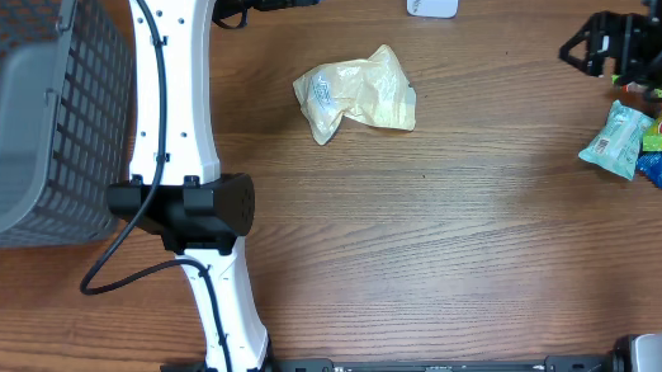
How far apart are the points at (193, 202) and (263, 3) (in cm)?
26.0
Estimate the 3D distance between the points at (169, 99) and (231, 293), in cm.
23.3
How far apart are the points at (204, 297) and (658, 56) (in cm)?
53.0
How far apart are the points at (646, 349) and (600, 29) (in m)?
0.357
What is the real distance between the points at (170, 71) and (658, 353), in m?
0.565
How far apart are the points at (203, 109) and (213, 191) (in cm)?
7.5
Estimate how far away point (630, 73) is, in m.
0.604
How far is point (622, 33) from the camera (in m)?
0.603
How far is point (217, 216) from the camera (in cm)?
48.6
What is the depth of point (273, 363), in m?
0.705
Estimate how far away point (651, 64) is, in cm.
60.2
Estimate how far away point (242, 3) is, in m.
0.644
